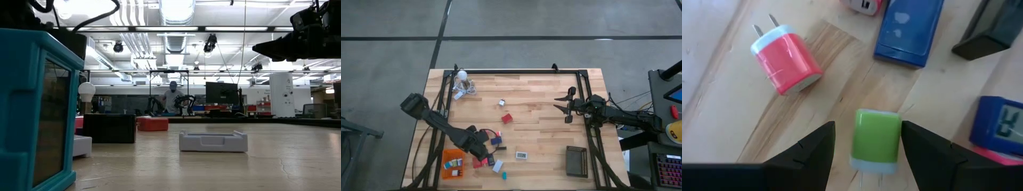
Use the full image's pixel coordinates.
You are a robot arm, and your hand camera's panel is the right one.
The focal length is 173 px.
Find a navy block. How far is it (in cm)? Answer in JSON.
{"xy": [912, 28], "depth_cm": 10.4}
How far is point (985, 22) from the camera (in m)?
0.097
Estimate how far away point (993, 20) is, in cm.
9.2
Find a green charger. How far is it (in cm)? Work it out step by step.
Position in the image: (876, 139)
Opposite edges: (872, 172), (879, 111)
Span in pixels = √((879 - 872)² + (172 - 111)²) = 61 px
True span ≈ 3.4 cm
Depth = focal length × true span / span in pixels = 173 × 3.4 / 61 = 9.6 cm
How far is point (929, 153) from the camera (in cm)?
7.5
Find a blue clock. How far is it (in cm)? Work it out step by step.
Position in the image: (1001, 123)
Opposite edges: (994, 150), (1008, 99)
Span in pixels = √((1008 - 994)² + (150 - 99)²) = 53 px
True span ≈ 3.4 cm
Depth = focal length × true span / span in pixels = 173 × 3.4 / 53 = 11.1 cm
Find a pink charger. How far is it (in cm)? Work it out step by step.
Position in the image: (786, 59)
Opposite edges: (763, 67), (802, 40)
Span in pixels = √((802 - 763)² + (67 - 40)²) = 47 px
True span ≈ 2.8 cm
Depth = focal length × true span / span in pixels = 173 × 2.8 / 47 = 10.3 cm
